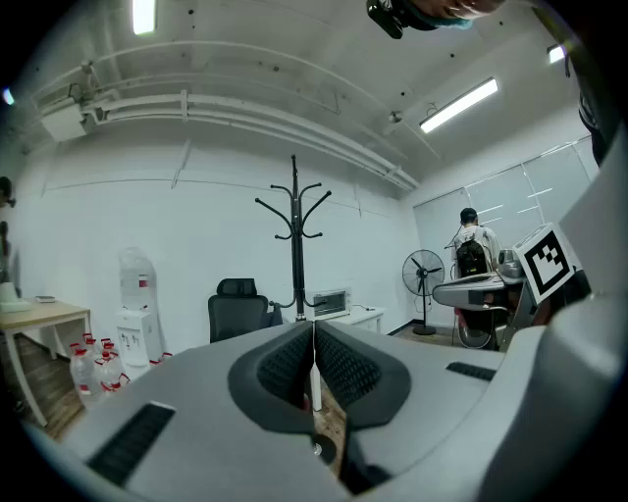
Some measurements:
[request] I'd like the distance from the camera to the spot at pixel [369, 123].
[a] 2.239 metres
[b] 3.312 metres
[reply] a
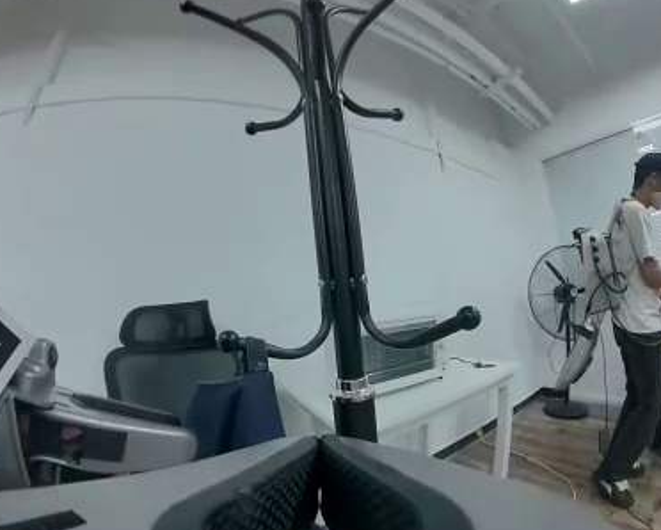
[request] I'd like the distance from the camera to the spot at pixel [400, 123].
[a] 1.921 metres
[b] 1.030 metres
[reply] a
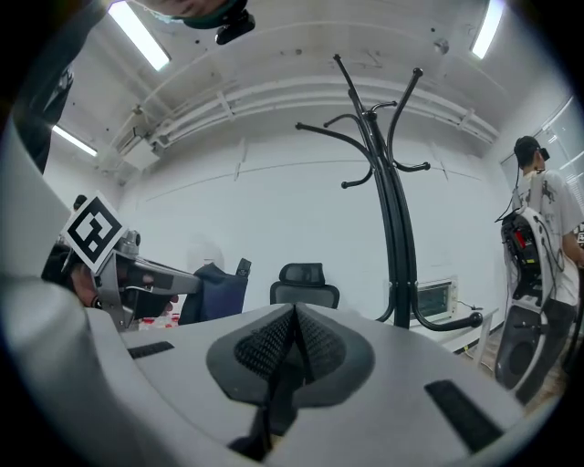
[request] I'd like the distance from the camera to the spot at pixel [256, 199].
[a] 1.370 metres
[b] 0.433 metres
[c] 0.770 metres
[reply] a
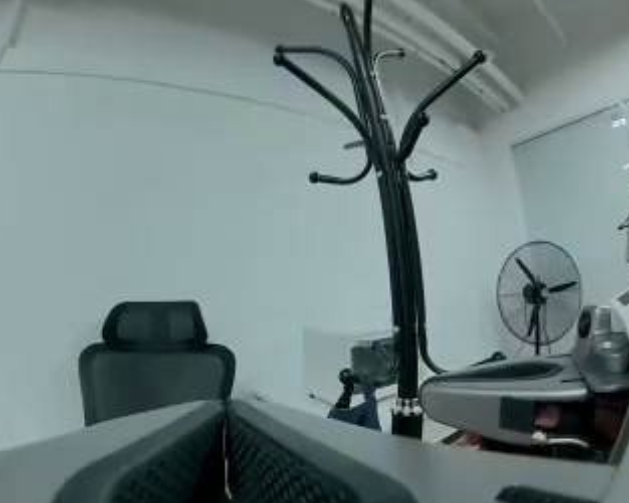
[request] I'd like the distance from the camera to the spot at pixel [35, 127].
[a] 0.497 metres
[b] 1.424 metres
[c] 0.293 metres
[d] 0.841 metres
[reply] d
